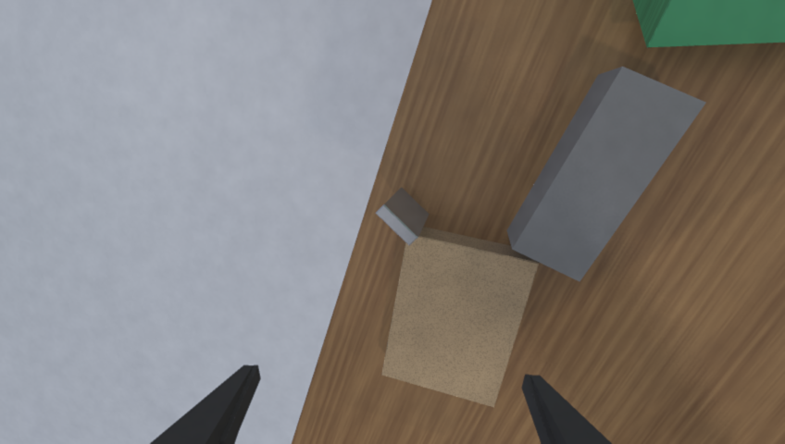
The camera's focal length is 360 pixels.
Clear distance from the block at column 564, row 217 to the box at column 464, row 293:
0.2 in
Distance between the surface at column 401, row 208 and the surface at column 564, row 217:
4.0 in
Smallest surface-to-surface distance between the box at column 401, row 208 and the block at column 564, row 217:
2.4 in
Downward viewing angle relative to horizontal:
70 deg
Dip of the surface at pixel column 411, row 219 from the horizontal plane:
90 deg
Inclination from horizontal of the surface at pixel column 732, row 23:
44 deg
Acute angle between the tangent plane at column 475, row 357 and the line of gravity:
90 deg
